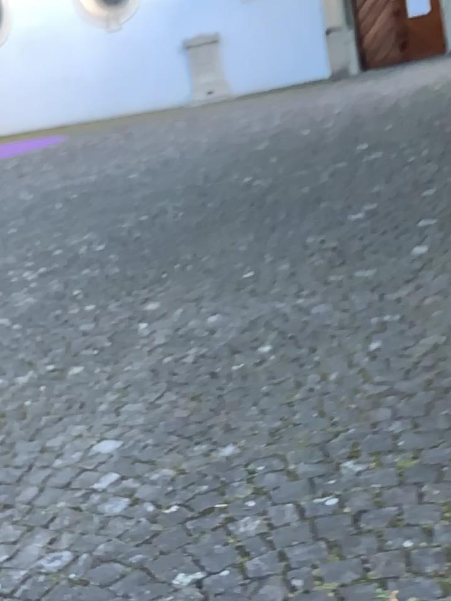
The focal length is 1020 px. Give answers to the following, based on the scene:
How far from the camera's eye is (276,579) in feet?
7.57

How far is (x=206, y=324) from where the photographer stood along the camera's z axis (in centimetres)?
444

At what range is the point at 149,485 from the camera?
9.67 feet

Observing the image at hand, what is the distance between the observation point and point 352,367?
3552 millimetres

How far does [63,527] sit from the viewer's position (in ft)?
9.18

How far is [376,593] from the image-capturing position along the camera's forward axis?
2169 mm

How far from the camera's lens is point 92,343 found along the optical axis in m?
4.49

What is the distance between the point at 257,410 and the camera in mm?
3345

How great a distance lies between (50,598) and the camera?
8.02ft

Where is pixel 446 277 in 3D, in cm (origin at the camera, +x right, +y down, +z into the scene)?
(95, -10, 439)
